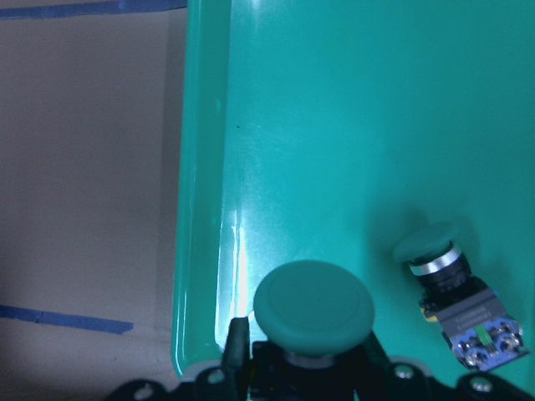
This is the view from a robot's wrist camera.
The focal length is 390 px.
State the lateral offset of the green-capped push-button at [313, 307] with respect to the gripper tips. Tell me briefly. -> About 0.3 cm right.
